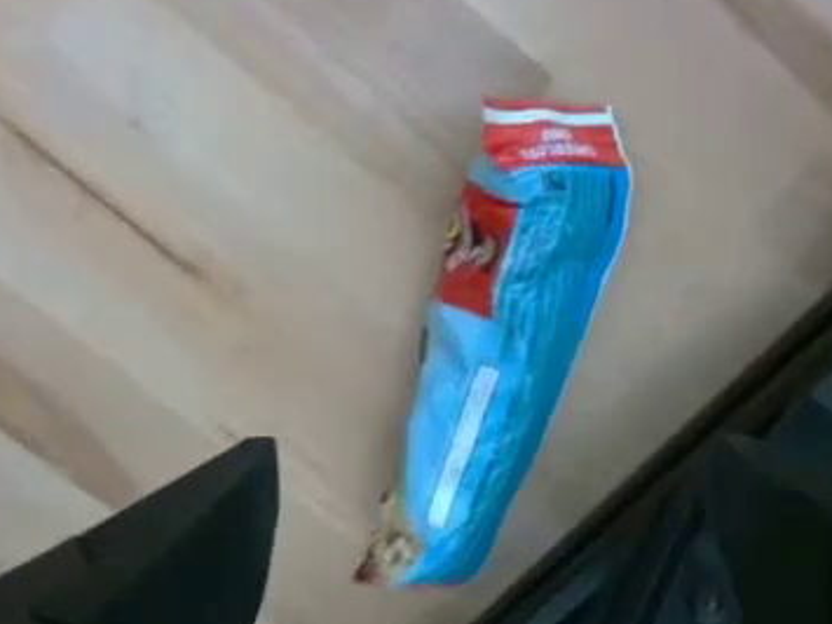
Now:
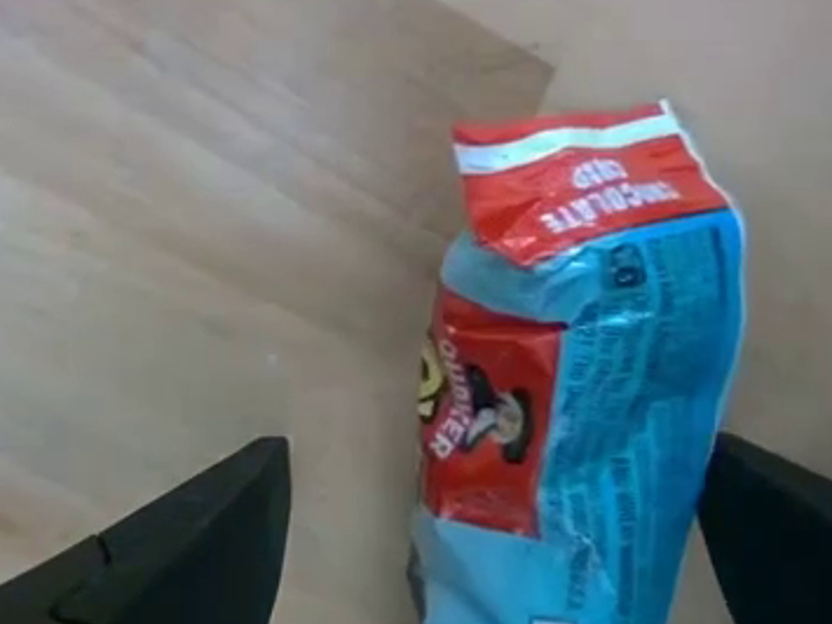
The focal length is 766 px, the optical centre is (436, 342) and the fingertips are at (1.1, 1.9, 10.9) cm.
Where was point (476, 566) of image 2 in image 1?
[456, 330]
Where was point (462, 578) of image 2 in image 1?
[447, 336]
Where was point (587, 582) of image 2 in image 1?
[512, 348]
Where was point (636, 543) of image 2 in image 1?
[541, 331]
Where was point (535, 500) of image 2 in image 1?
[491, 296]
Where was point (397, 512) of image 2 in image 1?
[419, 310]
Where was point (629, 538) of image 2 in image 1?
[537, 328]
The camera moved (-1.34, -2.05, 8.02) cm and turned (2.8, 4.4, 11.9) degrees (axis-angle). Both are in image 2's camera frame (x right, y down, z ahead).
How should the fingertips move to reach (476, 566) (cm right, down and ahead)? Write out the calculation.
Match in image 1: (456, 330)
Lens distortion: small
Without the rotation = (456, 330) rotated by (-2.8, -4.4, -11.9) degrees = (399, 369)
Disparity in y = 369 - 566 = -197 px
Pixels from centre = 369 - 342 = 27 px
Depth = (focal length · move down - pixels from centre · move ahead) / disparity = (766 · (-2.05) - 27 · 8.02) / (-197) = (-1570.3 - 216.54) / (-197) = -1786.84 / (-197) = 9.1 cm
Right of the camera = (x - centre x) · depth / focal length = (476 - 436) · 9.1 / 766 = 0.5 cm
Down from the camera = (y - centre y) · depth / focal length = (566 - 342) · 9.1 / 766 = 2.7 cm
From the fingertips = (right, down, depth) - fingertips = (0.5, 2.7, 9.1) - (1.1, 1.9, 10.9) = (-0.6, 0.8, -1.8) cm
Would the fingertips close on that exact spot? yes
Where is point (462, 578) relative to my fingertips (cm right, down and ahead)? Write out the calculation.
Match in image 1: (447, 336)
Lens distortion: small
Without the rotation = (447, 336) rotated by (-2.8, -4.4, -11.9) degrees = (391, 377)
Disparity in y = 377 - 578 = -201 px
Pixels from centre = 377 - 342 = 35 px
Depth = (focal length · move down - pixels from centre · move ahead) / disparity = (766 · (-2.05) - 35 · 8.02) / (-201) = (-1570.3 - 280.7) / (-201) = -1851 / (-201) = 9.2 cm
Right of the camera = (x - centre x) · depth / focal length = (462 - 436) · 9.2 / 766 = 0.3 cm
Down from the camera = (y - centre y) · depth / focal length = (578 - 342) · 9.2 / 766 = 2.8 cm
From the fingertips = (right, down, depth) - fingertips = (0.3, 2.8, 9.2) - (1.1, 1.9, 10.9) = (-0.8, 0.9, -1.7) cm
Would the fingertips close on that exact spot? yes
